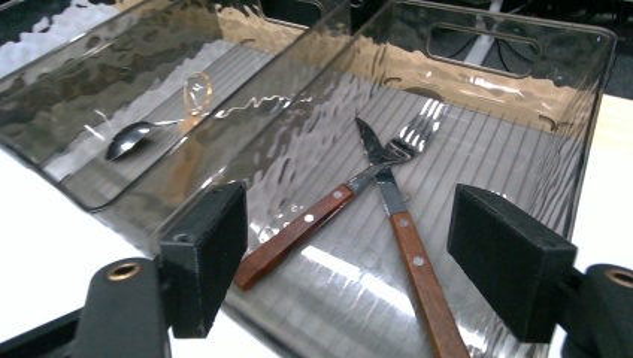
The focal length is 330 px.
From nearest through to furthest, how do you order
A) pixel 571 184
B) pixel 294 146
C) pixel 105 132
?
pixel 571 184 < pixel 294 146 < pixel 105 132

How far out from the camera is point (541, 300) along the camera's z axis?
0.225ft

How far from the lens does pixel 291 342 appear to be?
18.4 cm

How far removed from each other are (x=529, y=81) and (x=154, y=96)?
0.345 metres

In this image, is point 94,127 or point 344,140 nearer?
point 344,140

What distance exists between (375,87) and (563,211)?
196 mm

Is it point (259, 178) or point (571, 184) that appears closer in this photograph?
point (571, 184)

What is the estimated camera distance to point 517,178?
23.1 centimetres

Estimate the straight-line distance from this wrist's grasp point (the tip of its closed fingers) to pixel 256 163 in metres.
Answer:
0.092

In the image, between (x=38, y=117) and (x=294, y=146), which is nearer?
(x=294, y=146)

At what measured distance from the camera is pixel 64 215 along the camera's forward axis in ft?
0.845

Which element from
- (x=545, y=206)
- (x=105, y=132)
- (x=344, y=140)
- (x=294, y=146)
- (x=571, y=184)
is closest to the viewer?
(x=571, y=184)

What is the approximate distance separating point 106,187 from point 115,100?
10.4cm

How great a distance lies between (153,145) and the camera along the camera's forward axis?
295 mm

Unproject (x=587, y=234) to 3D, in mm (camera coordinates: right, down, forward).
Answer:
(170, 35, 202)

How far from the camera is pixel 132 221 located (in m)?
0.177

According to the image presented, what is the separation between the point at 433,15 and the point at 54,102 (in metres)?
0.329

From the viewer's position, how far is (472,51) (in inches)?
10.00

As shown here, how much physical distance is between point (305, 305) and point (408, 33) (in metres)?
0.234

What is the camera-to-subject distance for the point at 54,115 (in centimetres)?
28.6

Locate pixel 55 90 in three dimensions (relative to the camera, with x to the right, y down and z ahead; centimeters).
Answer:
(-22.6, -7.7, 28.0)

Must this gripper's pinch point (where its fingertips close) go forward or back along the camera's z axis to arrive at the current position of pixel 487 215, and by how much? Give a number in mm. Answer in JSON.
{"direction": "back", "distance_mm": 30}

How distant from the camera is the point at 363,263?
207 millimetres

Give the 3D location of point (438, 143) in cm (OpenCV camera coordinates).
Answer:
(9.7, -2.8, 25.9)

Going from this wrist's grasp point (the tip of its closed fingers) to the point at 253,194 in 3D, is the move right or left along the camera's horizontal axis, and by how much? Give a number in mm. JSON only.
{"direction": "left", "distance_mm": 48}

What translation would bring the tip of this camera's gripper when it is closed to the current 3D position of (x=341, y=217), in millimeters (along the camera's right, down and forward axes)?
(9, 20, 116)

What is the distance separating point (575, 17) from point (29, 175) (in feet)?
6.371
